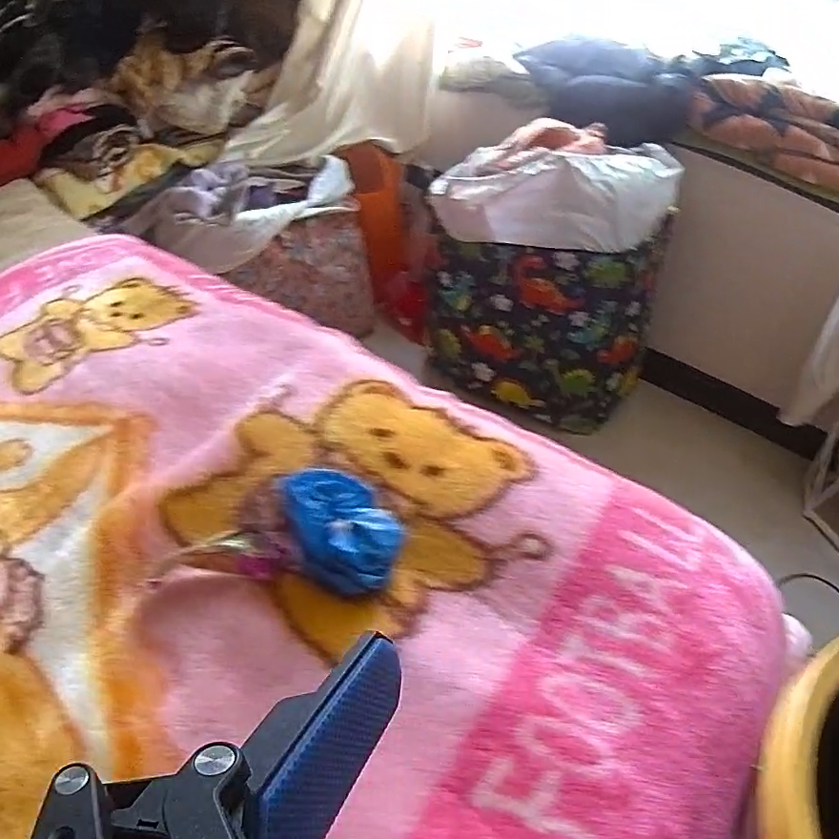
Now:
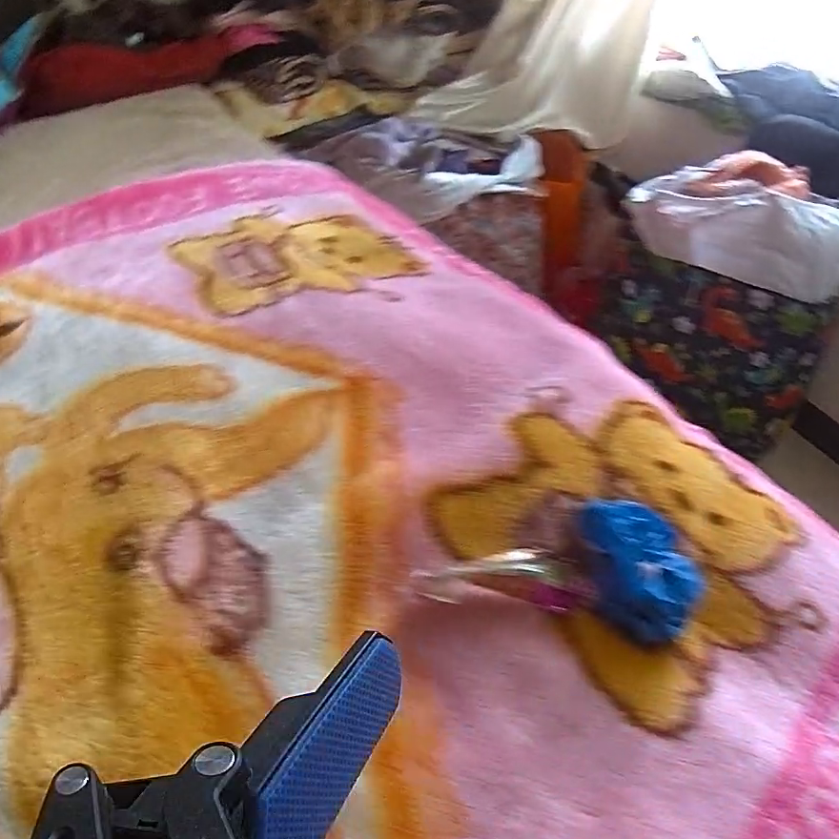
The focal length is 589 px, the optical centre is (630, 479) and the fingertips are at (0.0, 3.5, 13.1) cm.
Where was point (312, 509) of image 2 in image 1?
[79, 533]
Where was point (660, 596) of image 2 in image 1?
[348, 549]
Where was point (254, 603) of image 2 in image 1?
[34, 612]
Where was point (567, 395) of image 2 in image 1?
[293, 389]
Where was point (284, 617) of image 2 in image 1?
[53, 618]
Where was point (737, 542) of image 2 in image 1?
[453, 489]
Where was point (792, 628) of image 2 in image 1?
[514, 561]
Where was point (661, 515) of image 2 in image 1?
[363, 477]
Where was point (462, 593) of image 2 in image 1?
[184, 576]
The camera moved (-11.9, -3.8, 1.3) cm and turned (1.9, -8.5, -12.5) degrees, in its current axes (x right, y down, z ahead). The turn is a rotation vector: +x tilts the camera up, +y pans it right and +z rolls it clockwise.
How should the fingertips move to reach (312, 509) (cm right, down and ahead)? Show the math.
In image 1: (79, 533)
Lens distortion: too large to triangulate
Depth ≈ 23.8 cm
Right of the camera ≈ -14.4 cm
Down from the camera ≈ 1.4 cm
Offset = (right, down, depth) - fingertips = (-14.4, 1.4, 23.8) - (0.0, 3.5, 13.1) = (-14.4, -2.1, 10.7) cm
Between the fingers? no
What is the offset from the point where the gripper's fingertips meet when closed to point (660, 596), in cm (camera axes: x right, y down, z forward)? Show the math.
In image 1: (348, 549)
Lens distortion: too large to triangulate
Depth ≈ 27.2 cm
Right of the camera = (x - centre x) * depth / focal length = (660 - 630) * 27.2 / 589 = 1.4 cm
Down from the camera = (y - centre y) * depth / focal length = (596 - 479) * 27.2 / 589 = 5.4 cm
Offset = (right, down, depth) - fingertips = (1.4, 5.4, 27.2) - (0.0, 3.5, 13.1) = (1.4, 1.9, 14.1) cm
Between the fingers? no
